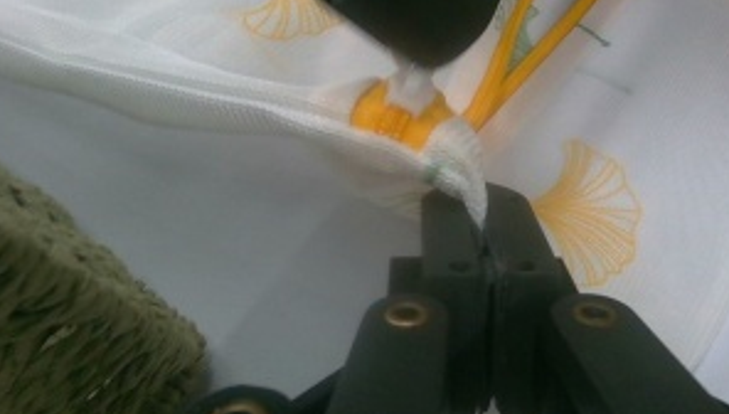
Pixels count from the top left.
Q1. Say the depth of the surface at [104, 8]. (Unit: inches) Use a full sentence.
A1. The distance between the lens and the surface at [104, 8] is 7.3 inches.

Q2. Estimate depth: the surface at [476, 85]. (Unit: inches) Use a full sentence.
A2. The depth at the surface at [476, 85] is 6.8 inches.

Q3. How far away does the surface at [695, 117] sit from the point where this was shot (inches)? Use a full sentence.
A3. The surface at [695, 117] has a depth from the camera of 6.5 inches.

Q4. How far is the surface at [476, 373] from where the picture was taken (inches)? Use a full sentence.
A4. From the viewpoint of this photo, the surface at [476, 373] is 3.1 inches away.

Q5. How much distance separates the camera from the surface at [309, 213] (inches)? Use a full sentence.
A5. The surface at [309, 213] appears at a camera distance of 6.2 inches.

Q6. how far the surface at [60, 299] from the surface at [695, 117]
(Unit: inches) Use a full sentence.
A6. Going straight from the surface at [60, 299] to the surface at [695, 117] covers 7.1 inches.

